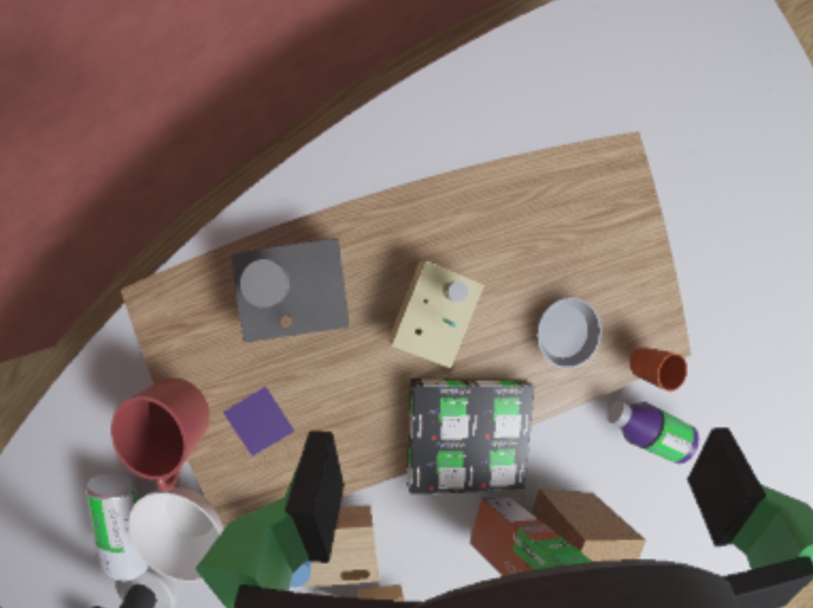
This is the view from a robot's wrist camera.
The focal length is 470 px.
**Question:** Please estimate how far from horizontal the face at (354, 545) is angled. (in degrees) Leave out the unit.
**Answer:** 0

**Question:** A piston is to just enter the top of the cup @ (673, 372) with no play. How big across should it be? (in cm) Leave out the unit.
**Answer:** 4

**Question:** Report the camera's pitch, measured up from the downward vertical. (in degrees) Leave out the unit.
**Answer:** 8

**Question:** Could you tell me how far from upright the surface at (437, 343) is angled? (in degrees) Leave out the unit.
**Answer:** 90

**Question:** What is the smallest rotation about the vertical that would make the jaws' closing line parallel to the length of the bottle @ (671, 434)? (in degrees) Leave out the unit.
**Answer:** 25

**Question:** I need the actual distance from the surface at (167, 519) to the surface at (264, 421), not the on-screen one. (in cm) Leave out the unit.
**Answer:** 19

